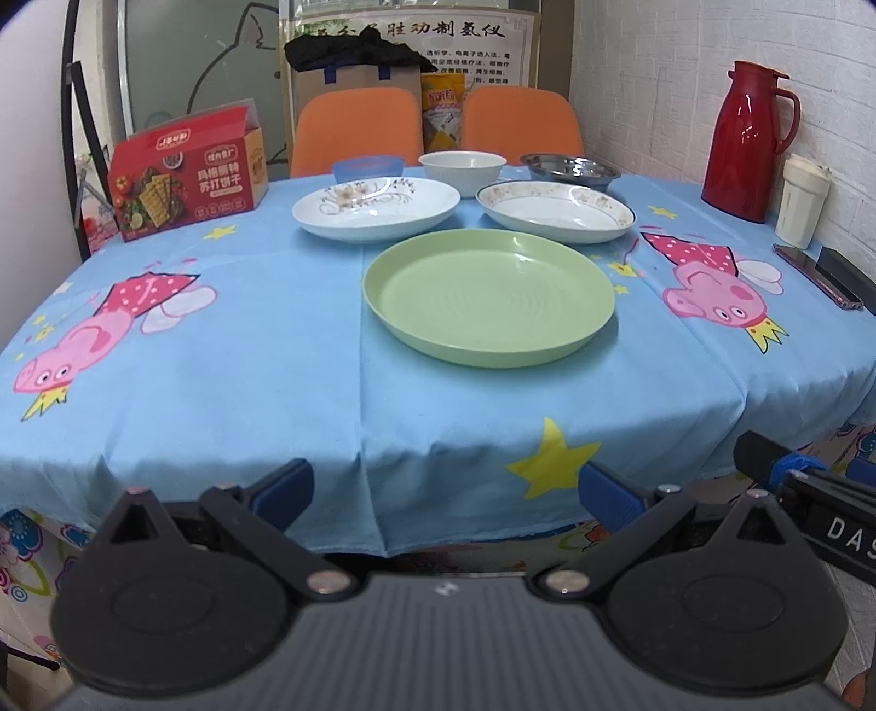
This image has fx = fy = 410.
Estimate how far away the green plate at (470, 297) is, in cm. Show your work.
Actual size ≈ 18.1 cm
Opposite edges: (365, 295), (614, 301)
Size in the image = sqrt((614 - 365)^2 + (301 - 295)^2) = 249 px
Distance = focal length * actual size / size in the image = 410 * 18.1 / 249 = 29.8 cm
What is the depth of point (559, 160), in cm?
56.7
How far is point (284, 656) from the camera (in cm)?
4.0
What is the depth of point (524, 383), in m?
0.236
